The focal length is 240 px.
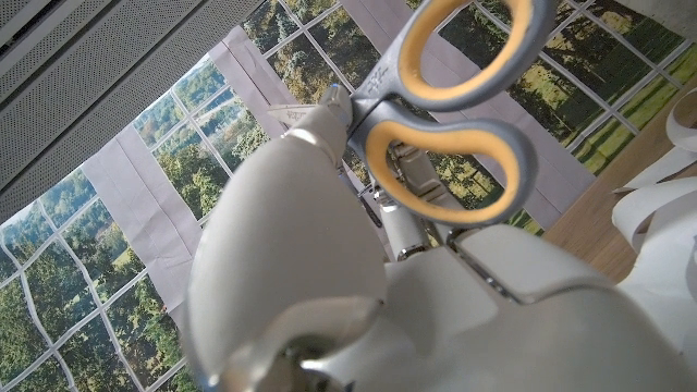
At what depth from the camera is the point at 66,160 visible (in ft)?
3.933

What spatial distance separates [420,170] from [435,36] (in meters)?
0.644

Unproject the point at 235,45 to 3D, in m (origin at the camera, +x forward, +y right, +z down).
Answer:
(0.578, -0.255, -0.344)

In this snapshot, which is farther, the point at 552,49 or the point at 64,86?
the point at 64,86

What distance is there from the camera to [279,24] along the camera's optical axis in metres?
0.591

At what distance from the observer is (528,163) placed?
2.89 inches

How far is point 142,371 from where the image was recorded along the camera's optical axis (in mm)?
509

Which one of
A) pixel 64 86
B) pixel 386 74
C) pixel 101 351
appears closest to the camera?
pixel 386 74

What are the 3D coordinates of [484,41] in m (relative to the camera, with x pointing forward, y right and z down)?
(0.592, 0.345, -0.359)

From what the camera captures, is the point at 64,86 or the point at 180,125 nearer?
the point at 180,125

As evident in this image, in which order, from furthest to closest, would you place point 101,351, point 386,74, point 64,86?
point 64,86
point 101,351
point 386,74

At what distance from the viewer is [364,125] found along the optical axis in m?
0.119

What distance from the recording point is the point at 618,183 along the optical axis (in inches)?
16.67

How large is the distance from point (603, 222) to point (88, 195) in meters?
1.004

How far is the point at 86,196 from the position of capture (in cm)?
55.9

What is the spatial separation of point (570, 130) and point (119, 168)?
1015 millimetres

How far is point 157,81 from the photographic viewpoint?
1242 mm

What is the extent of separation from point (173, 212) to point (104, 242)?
0.173 m

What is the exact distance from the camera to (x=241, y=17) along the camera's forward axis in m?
1.311

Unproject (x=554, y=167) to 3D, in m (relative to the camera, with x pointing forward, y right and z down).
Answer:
(0.520, 0.455, -0.069)

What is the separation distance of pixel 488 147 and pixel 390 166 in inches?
1.80

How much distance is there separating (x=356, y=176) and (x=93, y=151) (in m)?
1.514
